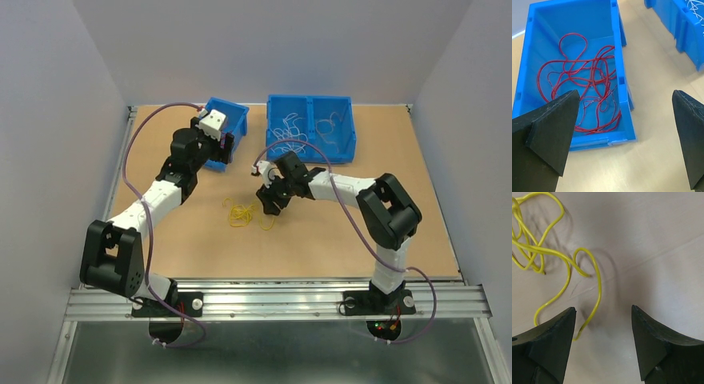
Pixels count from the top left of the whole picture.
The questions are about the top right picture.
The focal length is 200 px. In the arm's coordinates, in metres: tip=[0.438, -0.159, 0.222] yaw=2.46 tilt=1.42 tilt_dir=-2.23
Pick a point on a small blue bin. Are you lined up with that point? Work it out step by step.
Small blue bin: at (572, 8)
Spot straight below the gripper: (646, 144)
Offset right in the image ≈ -0.111 m
Offset up in the image ≈ 0.207 m
Image right, in the arm's axes = (cos(yaw), sin(yaw)) = (cos(2.46), sin(2.46)) = (-0.777, 0.630)
Image up, in the arm's axes = (-sin(yaw), cos(yaw)) = (-0.630, -0.777)
Move = offset right × image right + offset up × image up = -0.111 × (-0.777, 0.630) + 0.207 × (-0.630, -0.777) = (-0.044, -0.231) m
Goal = tip + move = (0.438, -0.159) + (-0.044, -0.231) = (0.394, -0.390) m
Length of the move = √((-0.044)² + (-0.231)²) = 0.235 m
Lined up (within 0.02 m)? 0.235 ≥ 0.02, so no
